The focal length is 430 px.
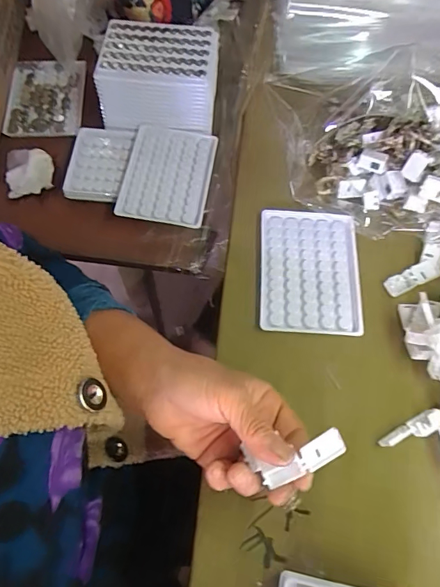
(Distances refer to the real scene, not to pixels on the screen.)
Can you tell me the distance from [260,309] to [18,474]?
0.233 meters

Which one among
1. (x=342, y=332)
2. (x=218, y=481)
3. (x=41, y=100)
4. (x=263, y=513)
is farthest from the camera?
(x=41, y=100)

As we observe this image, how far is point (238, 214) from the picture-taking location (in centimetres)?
44.9

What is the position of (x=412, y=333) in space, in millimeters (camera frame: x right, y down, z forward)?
(167, 35, 372)

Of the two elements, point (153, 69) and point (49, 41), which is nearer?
point (153, 69)

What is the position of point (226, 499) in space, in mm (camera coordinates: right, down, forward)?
(5, 161, 335)

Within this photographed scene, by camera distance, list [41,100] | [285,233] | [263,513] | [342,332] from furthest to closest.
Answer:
[41,100] → [285,233] → [342,332] → [263,513]

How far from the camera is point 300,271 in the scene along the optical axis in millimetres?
418

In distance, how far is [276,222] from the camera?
441mm

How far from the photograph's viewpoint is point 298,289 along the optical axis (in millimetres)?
411

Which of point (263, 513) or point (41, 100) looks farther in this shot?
point (41, 100)

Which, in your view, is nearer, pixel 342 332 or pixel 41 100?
pixel 342 332

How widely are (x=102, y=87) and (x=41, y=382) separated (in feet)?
1.142

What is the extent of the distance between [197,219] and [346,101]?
224mm

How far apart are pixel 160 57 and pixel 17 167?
20.3 cm

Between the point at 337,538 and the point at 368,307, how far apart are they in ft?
0.646

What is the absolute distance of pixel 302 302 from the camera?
406 millimetres

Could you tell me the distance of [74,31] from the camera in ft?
1.699

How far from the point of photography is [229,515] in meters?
0.332

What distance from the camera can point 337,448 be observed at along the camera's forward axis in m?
0.280

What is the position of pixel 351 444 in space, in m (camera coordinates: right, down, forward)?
(0.109, 0.125, 0.357)

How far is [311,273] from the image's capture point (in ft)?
1.371

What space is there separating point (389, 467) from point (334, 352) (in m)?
0.102
